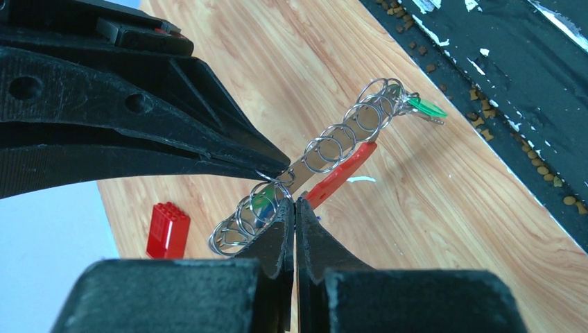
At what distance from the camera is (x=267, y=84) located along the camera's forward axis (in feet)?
1.26

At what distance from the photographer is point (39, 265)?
581 millimetres

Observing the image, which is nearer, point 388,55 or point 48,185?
point 48,185

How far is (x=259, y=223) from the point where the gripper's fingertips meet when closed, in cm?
2.5

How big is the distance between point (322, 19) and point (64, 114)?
29.7 cm

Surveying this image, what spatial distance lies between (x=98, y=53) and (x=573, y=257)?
31.0 centimetres

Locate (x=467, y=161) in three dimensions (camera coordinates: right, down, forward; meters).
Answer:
(0.142, -0.006, 0.252)

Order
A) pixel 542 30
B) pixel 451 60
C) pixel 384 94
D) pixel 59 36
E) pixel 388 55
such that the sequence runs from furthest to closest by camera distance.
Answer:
pixel 388 55 → pixel 451 60 → pixel 542 30 → pixel 384 94 → pixel 59 36

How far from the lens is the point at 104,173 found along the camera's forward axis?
0.12 m

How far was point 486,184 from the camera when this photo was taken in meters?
0.24

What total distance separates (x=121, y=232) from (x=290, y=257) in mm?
714

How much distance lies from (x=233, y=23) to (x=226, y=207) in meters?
0.26

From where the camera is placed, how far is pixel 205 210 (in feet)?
1.55

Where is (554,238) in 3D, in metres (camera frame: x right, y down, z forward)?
(0.189, 0.051, 0.219)

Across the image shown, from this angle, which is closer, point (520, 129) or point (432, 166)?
point (520, 129)

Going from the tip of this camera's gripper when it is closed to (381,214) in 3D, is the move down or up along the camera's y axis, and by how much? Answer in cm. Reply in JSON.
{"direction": "down", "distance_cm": 2.8}

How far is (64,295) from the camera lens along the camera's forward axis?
0.58 meters

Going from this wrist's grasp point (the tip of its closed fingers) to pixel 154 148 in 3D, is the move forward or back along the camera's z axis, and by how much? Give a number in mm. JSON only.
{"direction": "back", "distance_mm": 20}

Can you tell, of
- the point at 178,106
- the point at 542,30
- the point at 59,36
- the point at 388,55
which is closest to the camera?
the point at 59,36

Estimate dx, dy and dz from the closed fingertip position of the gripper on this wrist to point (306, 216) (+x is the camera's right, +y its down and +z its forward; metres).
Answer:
(0.004, 0.001, -0.033)

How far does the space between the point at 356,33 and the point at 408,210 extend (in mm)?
186

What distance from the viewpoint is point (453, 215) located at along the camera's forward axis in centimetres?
26.0

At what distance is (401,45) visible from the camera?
300mm

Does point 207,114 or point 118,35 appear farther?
point 207,114

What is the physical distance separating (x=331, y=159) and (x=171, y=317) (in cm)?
14.5

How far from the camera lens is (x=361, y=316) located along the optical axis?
31 millimetres

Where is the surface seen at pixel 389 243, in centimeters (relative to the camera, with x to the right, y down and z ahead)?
(8.9, 7.3, 29.5)
